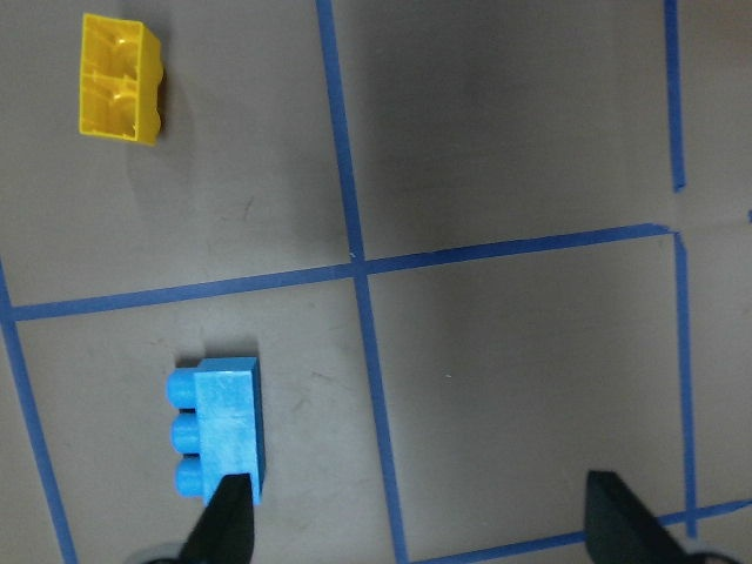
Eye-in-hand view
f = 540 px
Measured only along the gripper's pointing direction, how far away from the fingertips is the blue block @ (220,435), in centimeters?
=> 19.5 cm
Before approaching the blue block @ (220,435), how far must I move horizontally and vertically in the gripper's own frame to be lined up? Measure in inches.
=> 4.7 in to the left, 2.6 in down
